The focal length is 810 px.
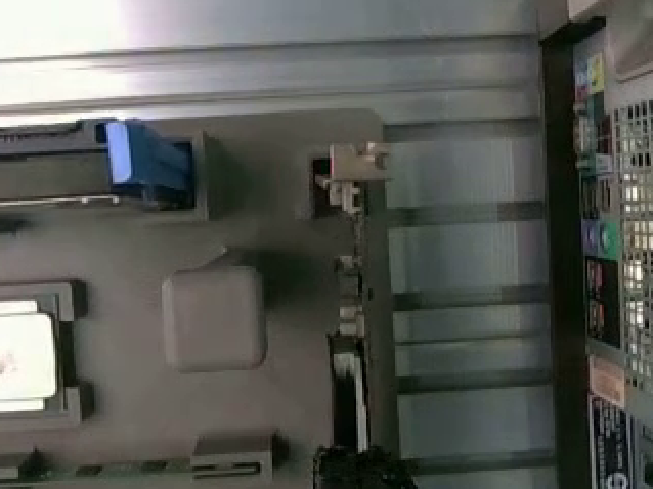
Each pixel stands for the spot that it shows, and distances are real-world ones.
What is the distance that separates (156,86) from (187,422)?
157mm

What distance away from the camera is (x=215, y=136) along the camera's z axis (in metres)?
0.370

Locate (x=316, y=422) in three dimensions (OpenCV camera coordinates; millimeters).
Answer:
(-5, 83, 379)

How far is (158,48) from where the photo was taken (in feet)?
1.229

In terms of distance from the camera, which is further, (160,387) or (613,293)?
(160,387)

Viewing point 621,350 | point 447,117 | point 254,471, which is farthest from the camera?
point 447,117

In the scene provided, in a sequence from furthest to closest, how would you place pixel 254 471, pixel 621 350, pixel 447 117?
pixel 447 117 > pixel 254 471 > pixel 621 350

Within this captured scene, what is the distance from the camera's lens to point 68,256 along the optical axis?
0.368 meters

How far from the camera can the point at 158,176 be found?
0.868 feet

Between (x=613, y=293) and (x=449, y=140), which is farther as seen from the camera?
(x=449, y=140)

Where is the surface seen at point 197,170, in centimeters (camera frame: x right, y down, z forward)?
(-5.3, -3.1, 33.3)

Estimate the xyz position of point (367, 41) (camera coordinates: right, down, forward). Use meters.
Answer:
(0.019, -0.095, 0.377)

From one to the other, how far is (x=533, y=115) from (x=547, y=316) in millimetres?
95

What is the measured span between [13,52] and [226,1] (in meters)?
0.102

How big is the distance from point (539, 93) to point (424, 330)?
0.125 meters

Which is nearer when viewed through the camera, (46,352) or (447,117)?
(46,352)

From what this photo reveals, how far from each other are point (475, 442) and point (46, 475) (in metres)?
0.198

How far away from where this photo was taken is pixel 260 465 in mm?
354

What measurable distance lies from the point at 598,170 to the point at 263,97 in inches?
6.07

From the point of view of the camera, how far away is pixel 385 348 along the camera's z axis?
0.376 m

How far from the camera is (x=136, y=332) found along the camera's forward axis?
1.220ft

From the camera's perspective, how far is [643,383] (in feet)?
1.023

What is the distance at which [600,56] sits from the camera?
1.100 feet
